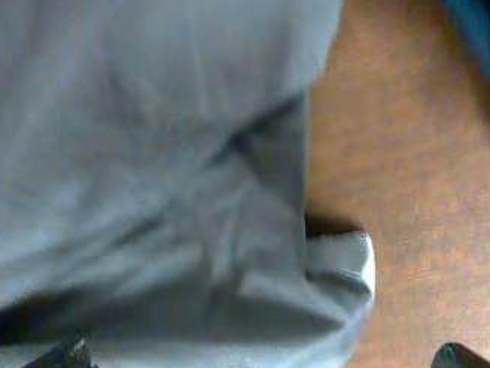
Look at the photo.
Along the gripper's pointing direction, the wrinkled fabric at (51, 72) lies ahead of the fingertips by 13.0 centimeters.
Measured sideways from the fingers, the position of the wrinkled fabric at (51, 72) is 8.8 centimeters left.
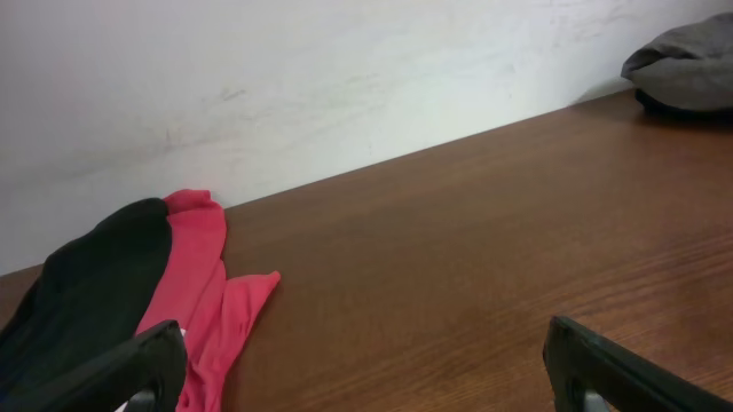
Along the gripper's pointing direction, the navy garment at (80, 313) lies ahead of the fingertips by 23.1 centimeters.
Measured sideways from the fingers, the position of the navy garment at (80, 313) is 30.7 centimeters left.
